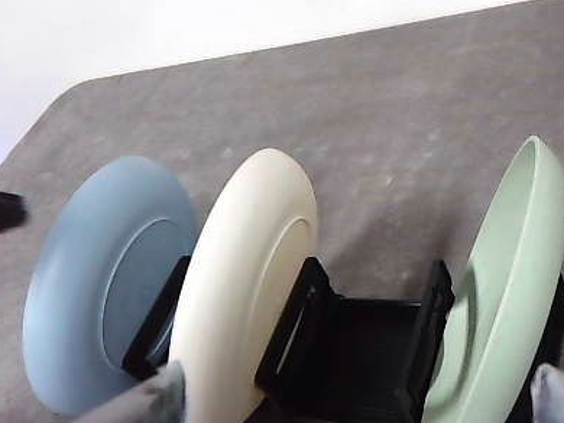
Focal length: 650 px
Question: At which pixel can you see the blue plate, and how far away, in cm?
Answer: (86, 277), 43.8 cm

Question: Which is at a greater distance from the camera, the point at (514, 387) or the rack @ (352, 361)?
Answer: The rack @ (352, 361) lies farther out.

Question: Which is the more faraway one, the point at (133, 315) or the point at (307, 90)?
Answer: The point at (307, 90) is deeper.

